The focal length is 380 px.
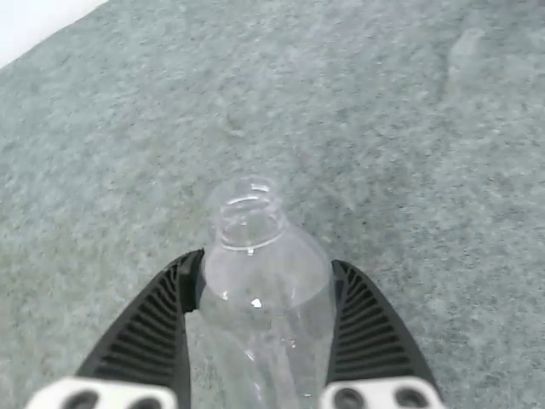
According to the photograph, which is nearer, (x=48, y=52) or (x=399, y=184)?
(x=399, y=184)

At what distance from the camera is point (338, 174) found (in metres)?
0.272

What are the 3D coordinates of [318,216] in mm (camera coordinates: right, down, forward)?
(25, 8, 259)

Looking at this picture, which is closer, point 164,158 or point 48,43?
point 164,158

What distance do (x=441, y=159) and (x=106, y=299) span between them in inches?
9.67

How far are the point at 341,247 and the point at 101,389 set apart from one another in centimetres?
18.7

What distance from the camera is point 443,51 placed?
0.310m

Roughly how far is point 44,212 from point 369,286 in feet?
0.922

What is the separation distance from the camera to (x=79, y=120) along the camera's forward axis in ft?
1.116

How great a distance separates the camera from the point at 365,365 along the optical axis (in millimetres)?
87

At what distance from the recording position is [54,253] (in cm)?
28.2

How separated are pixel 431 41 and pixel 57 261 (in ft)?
1.103

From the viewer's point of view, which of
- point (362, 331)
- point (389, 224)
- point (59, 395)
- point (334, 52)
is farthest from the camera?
point (334, 52)

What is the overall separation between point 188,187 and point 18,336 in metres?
0.150

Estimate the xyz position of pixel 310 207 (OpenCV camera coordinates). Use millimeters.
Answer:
(20, 1, 263)

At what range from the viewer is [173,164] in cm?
30.0

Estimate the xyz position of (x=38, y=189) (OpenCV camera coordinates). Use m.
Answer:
(-0.196, -0.013, 0.312)

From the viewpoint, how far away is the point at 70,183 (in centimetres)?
30.9

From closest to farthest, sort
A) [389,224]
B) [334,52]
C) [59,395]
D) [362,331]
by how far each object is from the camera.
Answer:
[59,395] < [362,331] < [389,224] < [334,52]

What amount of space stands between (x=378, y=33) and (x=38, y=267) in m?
0.323

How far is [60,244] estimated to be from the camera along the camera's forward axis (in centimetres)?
28.4

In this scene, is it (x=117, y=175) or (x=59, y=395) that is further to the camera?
(x=117, y=175)

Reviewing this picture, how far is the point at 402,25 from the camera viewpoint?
326 mm
